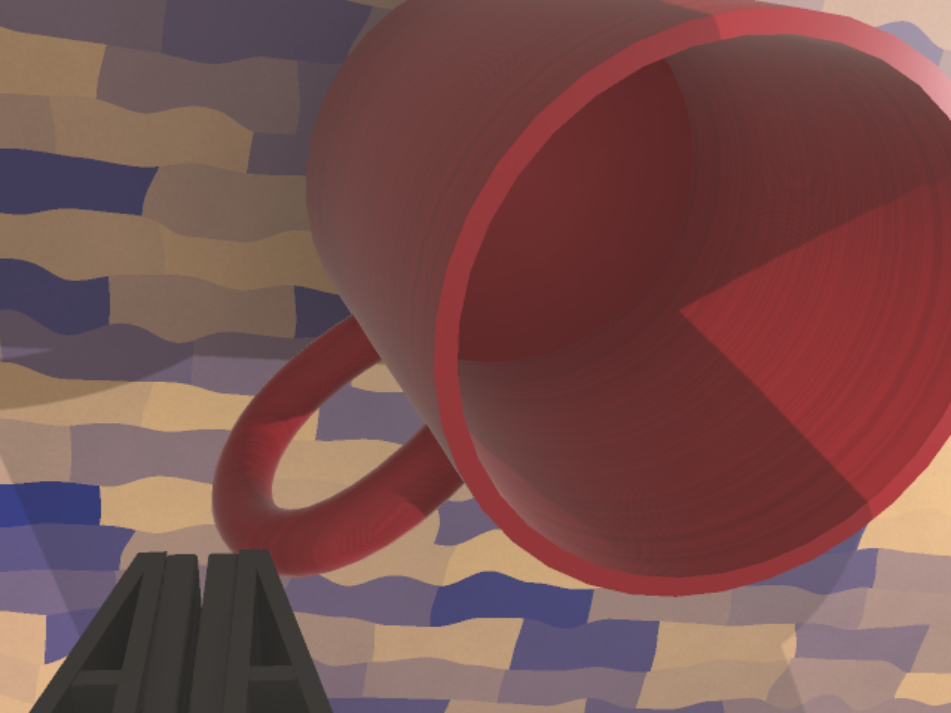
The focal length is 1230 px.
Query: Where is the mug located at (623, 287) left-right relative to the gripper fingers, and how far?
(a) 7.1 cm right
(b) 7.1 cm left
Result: a
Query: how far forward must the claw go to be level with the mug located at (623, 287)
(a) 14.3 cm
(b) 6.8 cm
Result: a
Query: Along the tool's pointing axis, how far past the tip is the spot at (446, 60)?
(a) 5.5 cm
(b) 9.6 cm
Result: b
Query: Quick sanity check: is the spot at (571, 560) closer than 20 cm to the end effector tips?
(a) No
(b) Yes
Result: b
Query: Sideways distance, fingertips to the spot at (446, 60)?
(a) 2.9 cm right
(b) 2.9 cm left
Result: a
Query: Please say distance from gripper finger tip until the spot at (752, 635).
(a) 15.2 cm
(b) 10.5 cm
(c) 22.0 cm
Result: c
